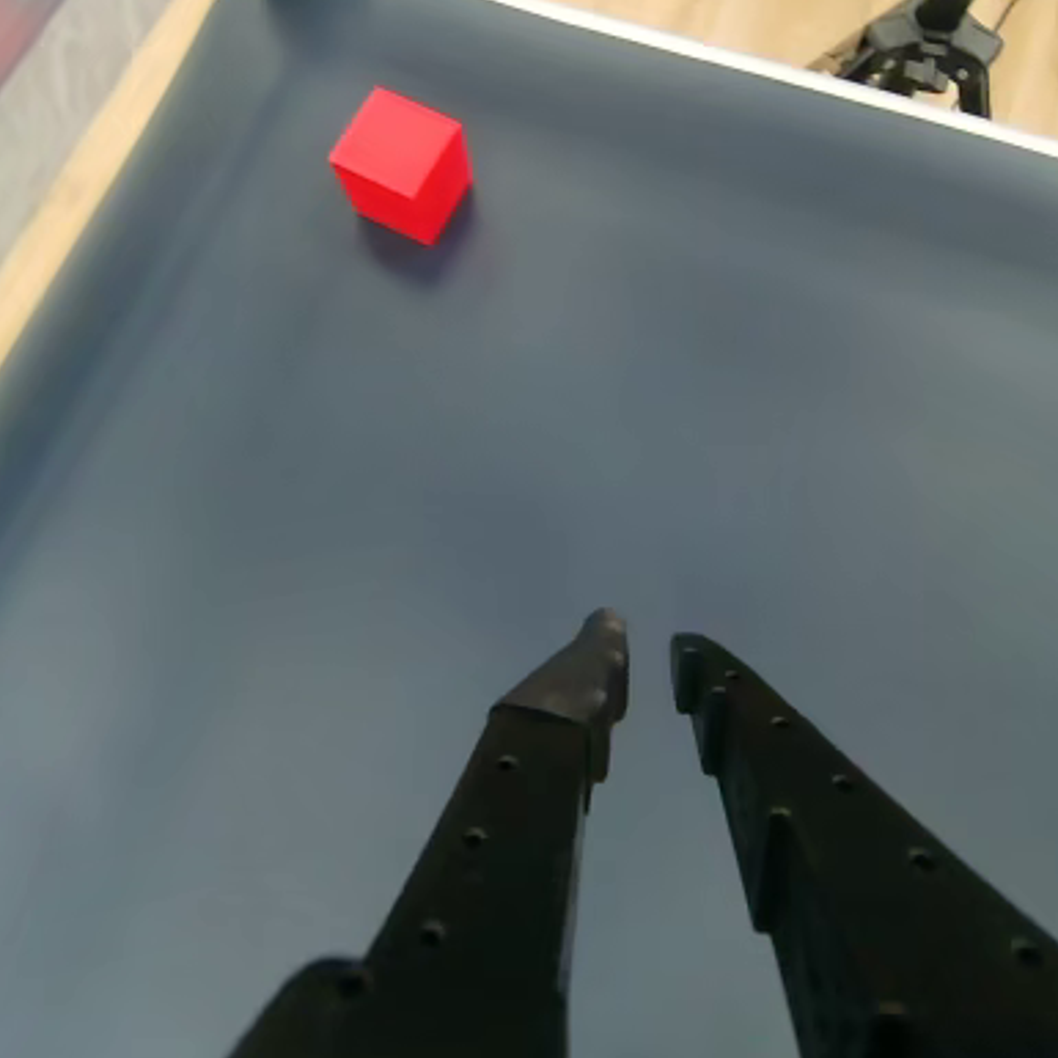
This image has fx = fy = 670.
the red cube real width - 42 millimetres.
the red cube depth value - 203 millimetres.
